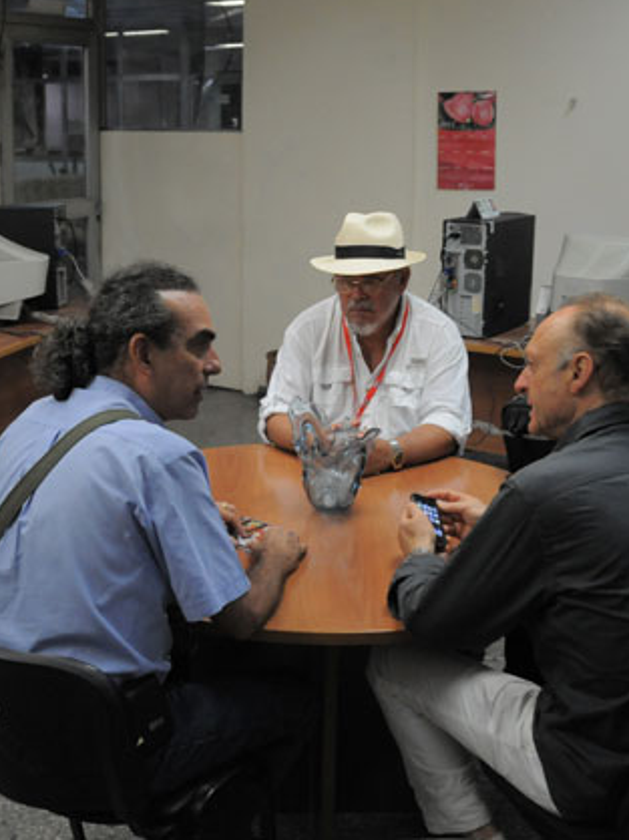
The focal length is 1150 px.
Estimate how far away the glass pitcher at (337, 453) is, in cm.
234.2
